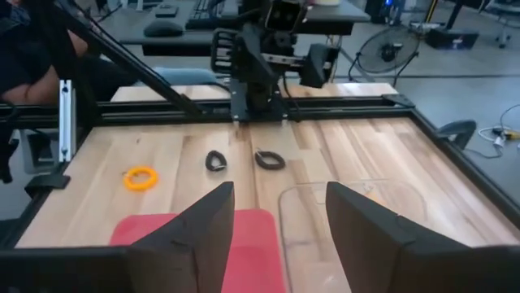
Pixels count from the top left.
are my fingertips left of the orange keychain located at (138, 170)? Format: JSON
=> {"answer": false}
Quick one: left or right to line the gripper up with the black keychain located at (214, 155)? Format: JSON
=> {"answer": "left"}
